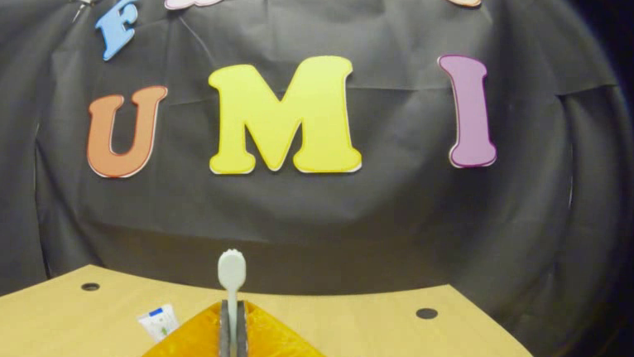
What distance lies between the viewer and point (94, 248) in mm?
602

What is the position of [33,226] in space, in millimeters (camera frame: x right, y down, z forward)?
(-1021, 209, 527)

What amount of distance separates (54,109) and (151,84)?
18.63 inches

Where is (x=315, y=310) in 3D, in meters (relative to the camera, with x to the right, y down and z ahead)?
(0.018, 0.359, 0.572)

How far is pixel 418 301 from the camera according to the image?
603 mm

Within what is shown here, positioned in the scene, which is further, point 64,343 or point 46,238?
point 46,238

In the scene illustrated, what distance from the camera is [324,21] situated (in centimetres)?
61.2

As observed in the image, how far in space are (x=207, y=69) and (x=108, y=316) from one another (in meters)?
0.763

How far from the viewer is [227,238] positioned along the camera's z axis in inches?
23.66

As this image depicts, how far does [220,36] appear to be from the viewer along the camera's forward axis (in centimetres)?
61.9

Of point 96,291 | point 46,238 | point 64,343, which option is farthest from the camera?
point 46,238

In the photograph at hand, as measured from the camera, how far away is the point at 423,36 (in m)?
0.580

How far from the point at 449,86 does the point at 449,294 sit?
0.608 metres

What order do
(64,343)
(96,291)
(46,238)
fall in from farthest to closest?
(46,238), (96,291), (64,343)

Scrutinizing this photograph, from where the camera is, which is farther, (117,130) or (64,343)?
(117,130)

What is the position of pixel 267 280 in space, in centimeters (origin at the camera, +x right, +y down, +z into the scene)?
(-11.4, 29.8, 62.5)

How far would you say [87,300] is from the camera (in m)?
0.399

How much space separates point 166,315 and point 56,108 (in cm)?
95.0

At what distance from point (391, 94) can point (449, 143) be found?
18.7 cm

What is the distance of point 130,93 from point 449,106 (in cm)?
89.0

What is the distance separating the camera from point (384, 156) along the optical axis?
0.590 meters

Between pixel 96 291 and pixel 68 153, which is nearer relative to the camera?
pixel 96 291

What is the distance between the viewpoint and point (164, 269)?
0.609 meters
